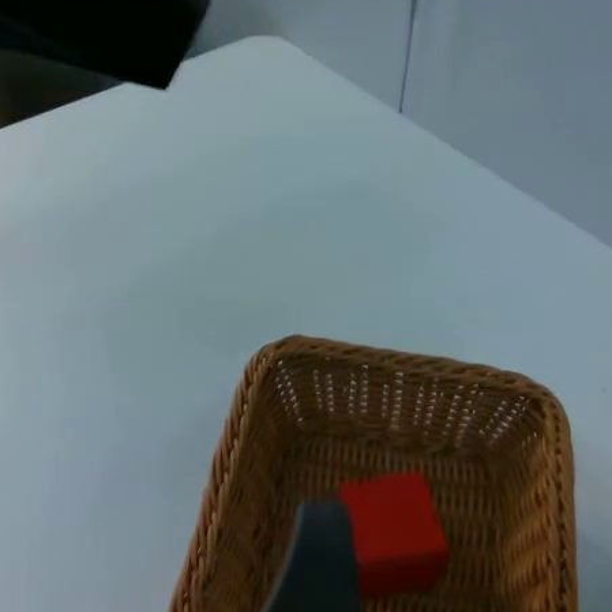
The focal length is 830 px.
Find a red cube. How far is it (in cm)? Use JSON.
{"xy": [401, 547], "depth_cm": 43.8}
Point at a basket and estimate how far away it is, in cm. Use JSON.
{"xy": [329, 413], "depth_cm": 54.5}
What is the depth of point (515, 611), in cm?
44.7
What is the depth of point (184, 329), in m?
0.628
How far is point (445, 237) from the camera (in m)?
0.697
